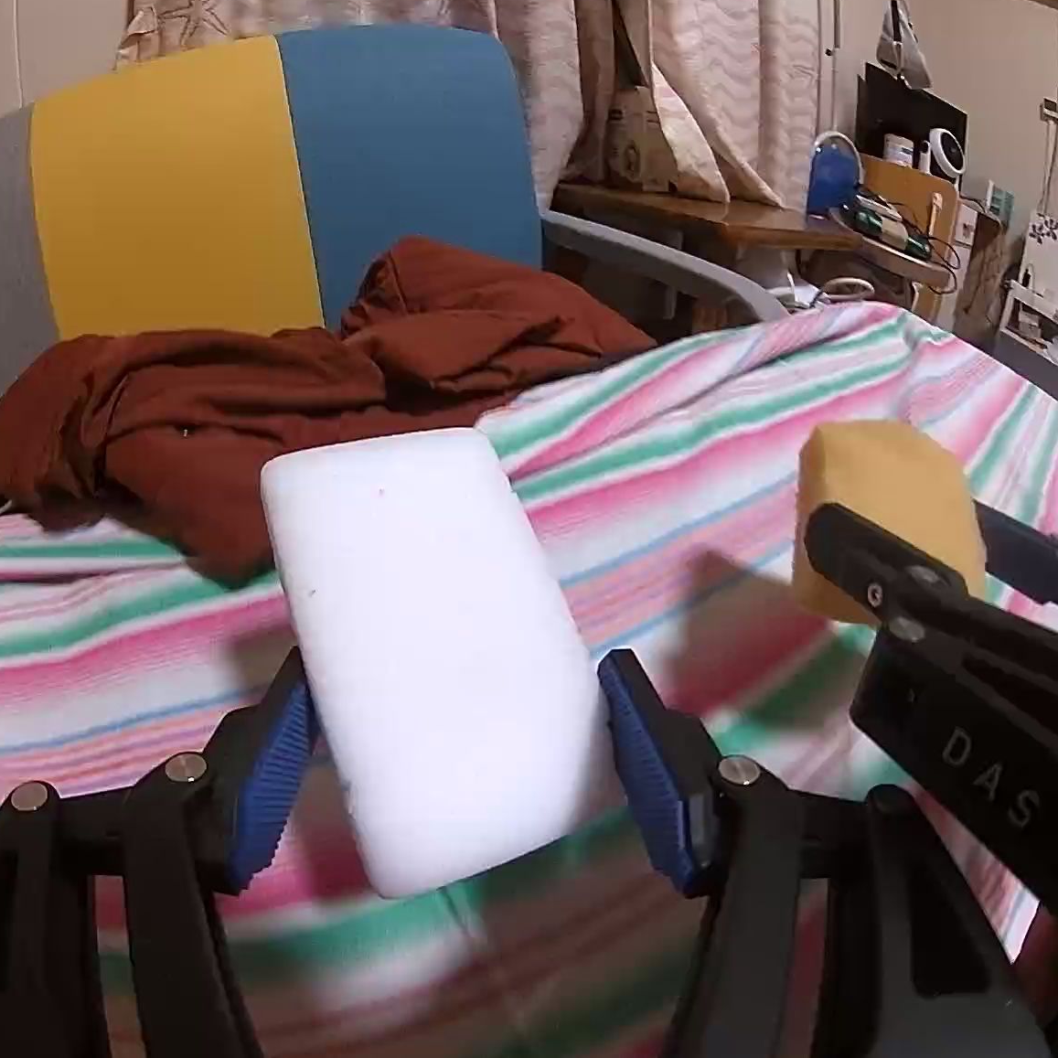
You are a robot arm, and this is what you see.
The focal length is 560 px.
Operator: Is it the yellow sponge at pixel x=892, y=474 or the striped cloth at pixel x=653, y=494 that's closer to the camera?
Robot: the yellow sponge
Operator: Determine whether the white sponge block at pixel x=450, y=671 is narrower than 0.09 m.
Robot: yep
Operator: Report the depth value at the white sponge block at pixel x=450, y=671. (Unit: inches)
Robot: 3.9 in
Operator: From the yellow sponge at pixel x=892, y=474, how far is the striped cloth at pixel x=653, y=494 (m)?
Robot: 0.116 m
